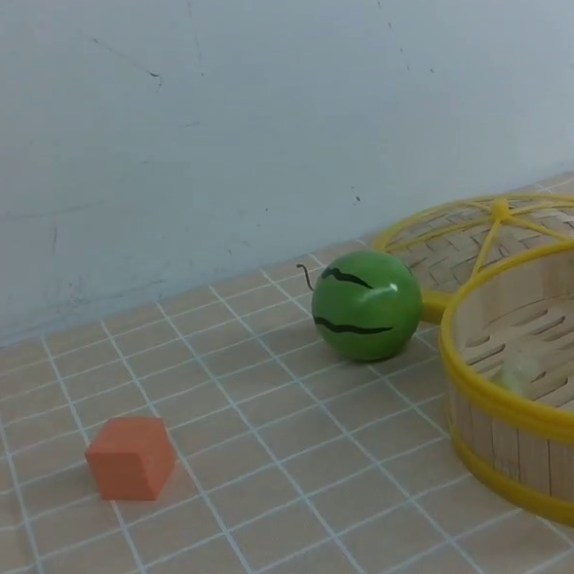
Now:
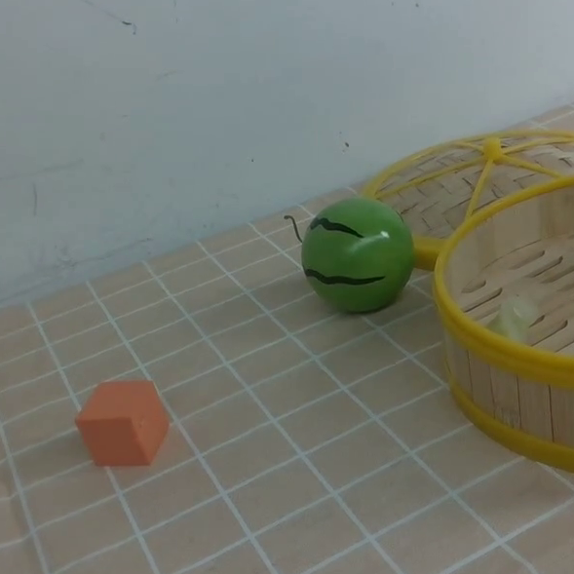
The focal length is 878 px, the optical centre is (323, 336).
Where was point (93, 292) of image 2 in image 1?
[105, 330]
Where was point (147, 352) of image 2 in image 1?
[156, 390]
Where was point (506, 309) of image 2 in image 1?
[508, 364]
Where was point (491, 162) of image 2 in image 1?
[498, 222]
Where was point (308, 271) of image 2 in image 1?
[317, 319]
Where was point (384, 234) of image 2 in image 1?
[393, 286]
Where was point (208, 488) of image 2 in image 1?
[211, 526]
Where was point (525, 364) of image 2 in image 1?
[526, 418]
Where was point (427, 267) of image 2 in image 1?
[433, 320]
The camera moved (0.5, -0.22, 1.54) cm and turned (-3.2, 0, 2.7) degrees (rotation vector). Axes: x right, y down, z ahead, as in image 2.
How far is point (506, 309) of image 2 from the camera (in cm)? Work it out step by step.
In image 1: (508, 364)
Lens distortion: small
Corrected for the turn = (508, 364) rotated by (3.2, 0, -2.7) degrees = (508, 306)
Shift in y = 306 - 309 = -3 px, too small to triangulate
Estimated depth ≈ 48.4 cm
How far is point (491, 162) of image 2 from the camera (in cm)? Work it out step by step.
In image 1: (498, 222)
Lens distortion: small
Corrected for the turn = (498, 222) rotated by (3.2, 0, -2.7) degrees = (493, 164)
Shift in x = 493 - 491 = 2 px, too small to triangulate
Estimated depth ≈ 66.6 cm
